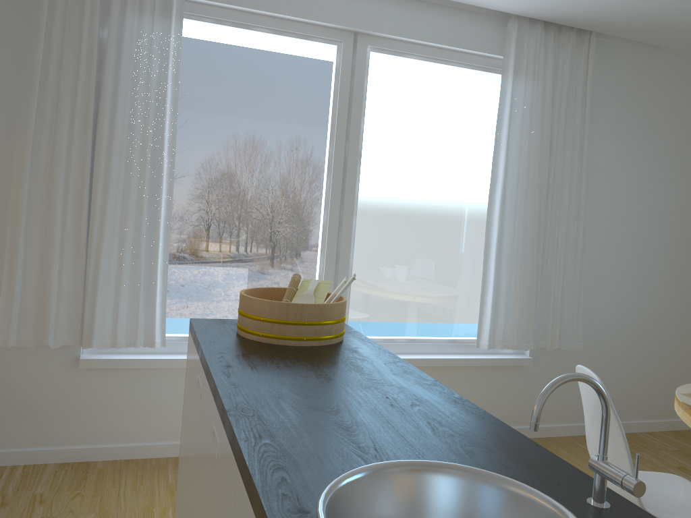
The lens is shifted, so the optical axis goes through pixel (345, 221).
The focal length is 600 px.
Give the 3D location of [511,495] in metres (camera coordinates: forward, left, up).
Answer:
(1.01, -0.28, -0.47)

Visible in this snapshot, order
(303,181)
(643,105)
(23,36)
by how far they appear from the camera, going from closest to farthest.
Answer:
(23,36) < (303,181) < (643,105)

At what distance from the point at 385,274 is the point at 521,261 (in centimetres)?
87

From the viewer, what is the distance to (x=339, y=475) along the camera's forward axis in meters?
0.99

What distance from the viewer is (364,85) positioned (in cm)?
356

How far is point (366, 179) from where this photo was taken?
3.63 m

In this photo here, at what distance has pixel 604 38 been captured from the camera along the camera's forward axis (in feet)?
13.2

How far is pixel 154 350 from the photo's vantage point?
10.6 ft

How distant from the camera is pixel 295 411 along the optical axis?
130cm

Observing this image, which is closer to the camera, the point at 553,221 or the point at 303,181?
the point at 303,181

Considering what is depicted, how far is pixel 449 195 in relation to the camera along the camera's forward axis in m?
3.81

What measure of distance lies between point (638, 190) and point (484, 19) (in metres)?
1.64

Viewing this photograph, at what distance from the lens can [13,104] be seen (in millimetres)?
2922

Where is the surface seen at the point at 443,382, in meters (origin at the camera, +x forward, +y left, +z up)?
(3.75, -0.62, -1.01)

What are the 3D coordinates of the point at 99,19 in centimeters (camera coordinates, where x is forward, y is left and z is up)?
(299, 123, 101)

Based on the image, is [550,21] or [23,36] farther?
[550,21]

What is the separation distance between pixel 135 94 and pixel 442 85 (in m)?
1.85

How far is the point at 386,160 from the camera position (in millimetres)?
3665

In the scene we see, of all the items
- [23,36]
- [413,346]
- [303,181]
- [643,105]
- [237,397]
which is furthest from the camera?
[643,105]

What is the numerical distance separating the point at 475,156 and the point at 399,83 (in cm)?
70

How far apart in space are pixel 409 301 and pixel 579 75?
1869mm

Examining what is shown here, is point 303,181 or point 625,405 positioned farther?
point 625,405

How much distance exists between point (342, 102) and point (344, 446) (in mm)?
2652
